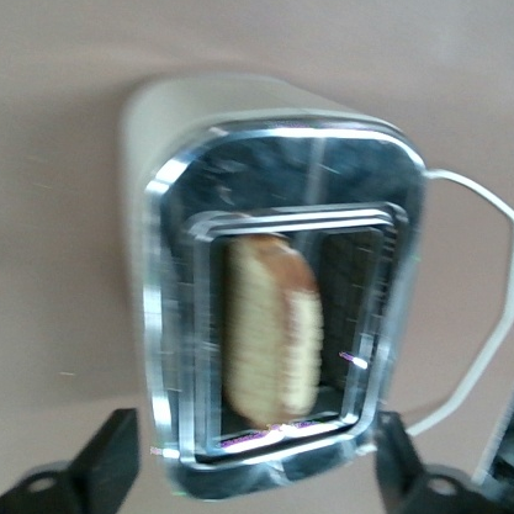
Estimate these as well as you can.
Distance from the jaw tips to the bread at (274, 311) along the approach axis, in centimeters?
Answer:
It's 6.3 centimeters.
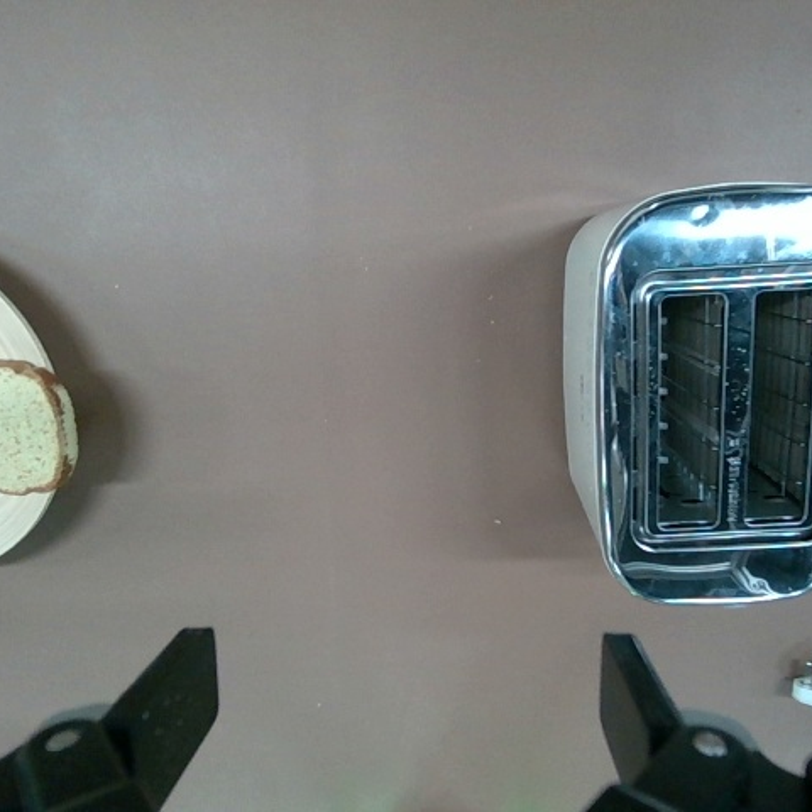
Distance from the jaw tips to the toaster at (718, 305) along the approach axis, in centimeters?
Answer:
It's 21.6 centimeters.
